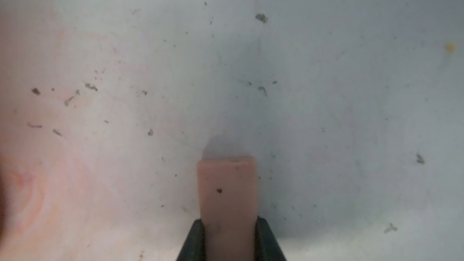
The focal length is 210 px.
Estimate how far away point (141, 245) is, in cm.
10.2
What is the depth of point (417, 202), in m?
0.096
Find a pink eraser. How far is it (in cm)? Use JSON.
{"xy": [227, 177], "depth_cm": 8.7}
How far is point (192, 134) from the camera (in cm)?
9.7
